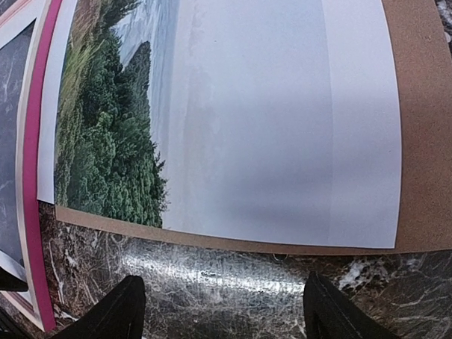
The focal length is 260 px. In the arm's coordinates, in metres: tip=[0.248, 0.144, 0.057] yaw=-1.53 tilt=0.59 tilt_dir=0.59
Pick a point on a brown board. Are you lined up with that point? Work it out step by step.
Brown board: pixel (432, 206)
Going straight down, the gripper lands at: (252, 255)
Offset right in the image ≈ 0.101 m
Offset up in the image ≈ 0.028 m
Image right, in the arm's axes = (cos(yaw), sin(yaw)) = (cos(-1.53), sin(-1.53)) = (0.041, -0.999)
Image up, in the arm's axes = (-sin(yaw), cos(yaw)) = (0.999, 0.041)
Move = offset right · image right + offset up · image up = 0.101 · (0.041, -0.999) + 0.028 · (0.999, 0.041) = (0.032, -0.100) m
Target = tip + move = (0.248, 0.144) + (0.032, -0.100) = (0.280, 0.044) m
Distance to move = √(0.032² + (-0.100)²) = 0.105 m
Lined up (within 0.02 m)? 0.105 ≥ 0.02, so no
